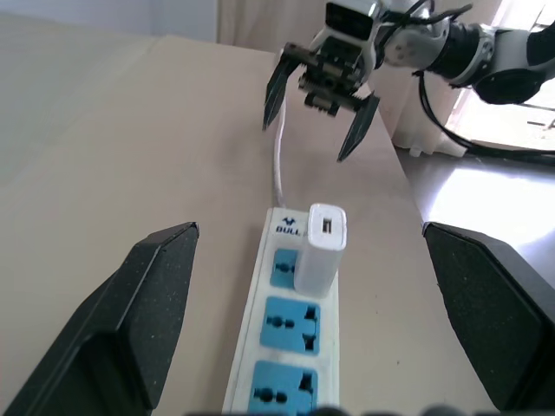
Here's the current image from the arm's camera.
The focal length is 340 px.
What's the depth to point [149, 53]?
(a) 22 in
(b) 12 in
a
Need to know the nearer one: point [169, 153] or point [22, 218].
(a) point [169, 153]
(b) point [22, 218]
b
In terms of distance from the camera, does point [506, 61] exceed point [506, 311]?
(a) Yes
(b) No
a
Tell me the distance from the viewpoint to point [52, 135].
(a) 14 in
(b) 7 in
a
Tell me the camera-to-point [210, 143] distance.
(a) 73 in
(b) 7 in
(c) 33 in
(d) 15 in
d
